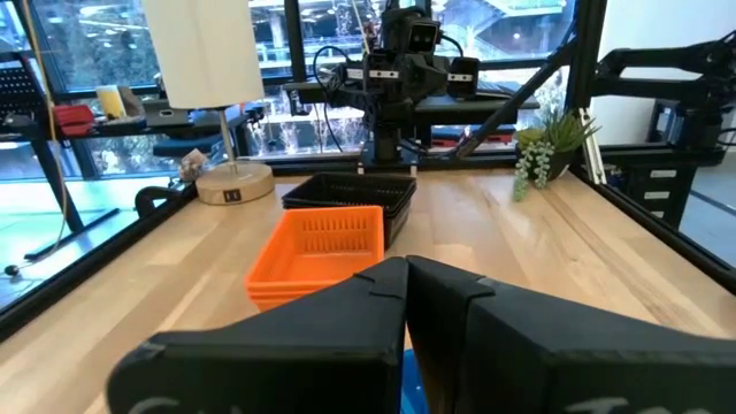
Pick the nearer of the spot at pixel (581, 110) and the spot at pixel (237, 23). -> The spot at pixel (237, 23), by the look of it.
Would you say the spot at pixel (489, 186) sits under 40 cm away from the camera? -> No
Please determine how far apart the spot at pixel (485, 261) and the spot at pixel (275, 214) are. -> Around 35.5 cm, point to point.
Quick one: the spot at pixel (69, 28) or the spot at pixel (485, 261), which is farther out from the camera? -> The spot at pixel (69, 28) is farther.
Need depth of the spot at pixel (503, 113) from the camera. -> The spot at pixel (503, 113) sits about 73.7 cm away.
